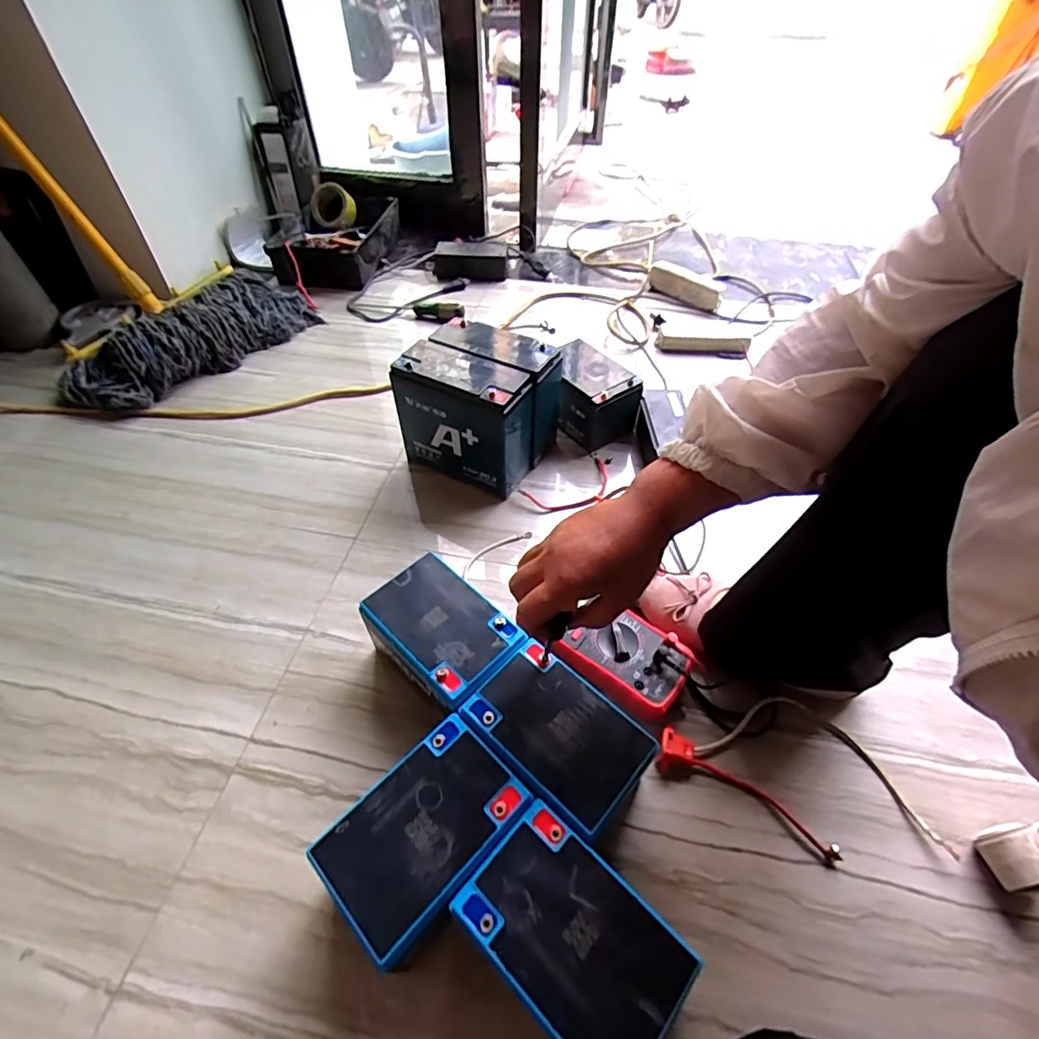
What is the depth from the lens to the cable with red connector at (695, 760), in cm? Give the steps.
Opposite edges: (663, 730), (959, 859)
Real size across the view ≈ 31.6 cm
Size in the image = √((959 − 663)² + (859 − 730)²) = 323 px
Focal length ≈ 520 px
Depth = focal length × real size ÷ size in the image = 520 × 31.6 ÷ 323 = 50.9 cm
